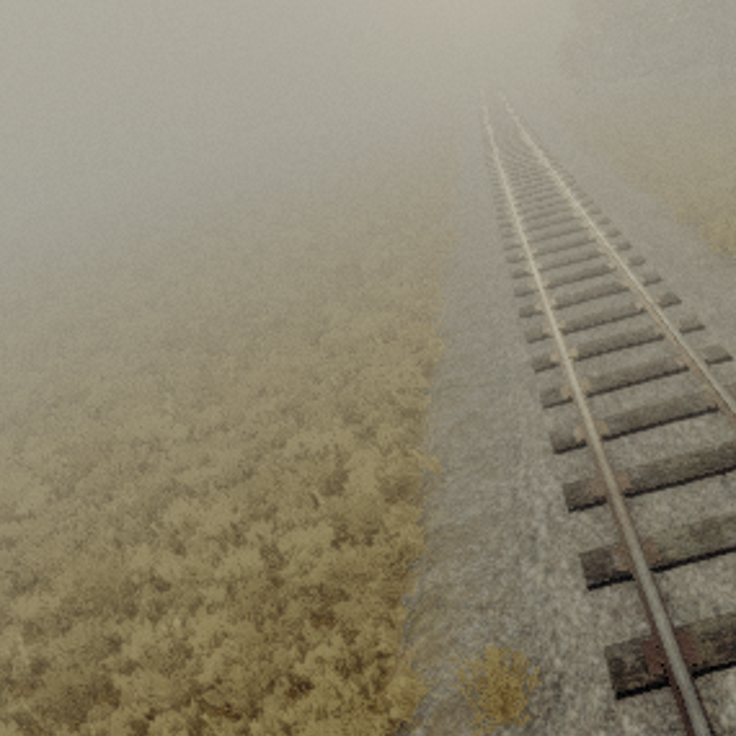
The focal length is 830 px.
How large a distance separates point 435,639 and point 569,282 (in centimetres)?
874

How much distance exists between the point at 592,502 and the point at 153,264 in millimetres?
28051

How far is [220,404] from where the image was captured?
15.4 m

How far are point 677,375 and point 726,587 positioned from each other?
4070 millimetres

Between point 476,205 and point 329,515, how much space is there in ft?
54.7

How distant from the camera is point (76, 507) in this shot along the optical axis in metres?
13.7

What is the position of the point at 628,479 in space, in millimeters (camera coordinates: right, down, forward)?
(2677, 1120, 8243)

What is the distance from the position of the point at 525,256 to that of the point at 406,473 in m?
7.84

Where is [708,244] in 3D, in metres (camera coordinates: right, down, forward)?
(6.63, -2.40, 15.06)

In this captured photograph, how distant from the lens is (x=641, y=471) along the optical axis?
27.2 ft

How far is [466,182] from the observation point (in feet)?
98.6

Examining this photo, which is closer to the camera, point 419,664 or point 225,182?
point 419,664

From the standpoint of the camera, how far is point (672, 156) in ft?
79.4

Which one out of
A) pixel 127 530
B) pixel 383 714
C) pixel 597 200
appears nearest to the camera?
pixel 383 714

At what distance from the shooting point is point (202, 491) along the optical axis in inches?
510

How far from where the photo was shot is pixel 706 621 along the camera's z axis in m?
6.17

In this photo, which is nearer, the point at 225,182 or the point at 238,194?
the point at 238,194

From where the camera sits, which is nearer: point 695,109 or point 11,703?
point 11,703

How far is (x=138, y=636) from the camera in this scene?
9.30 meters

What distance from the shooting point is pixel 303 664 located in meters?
7.94

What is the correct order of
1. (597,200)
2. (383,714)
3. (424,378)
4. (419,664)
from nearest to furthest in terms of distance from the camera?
(383,714) < (419,664) < (424,378) < (597,200)

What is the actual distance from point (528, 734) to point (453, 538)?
2848 mm
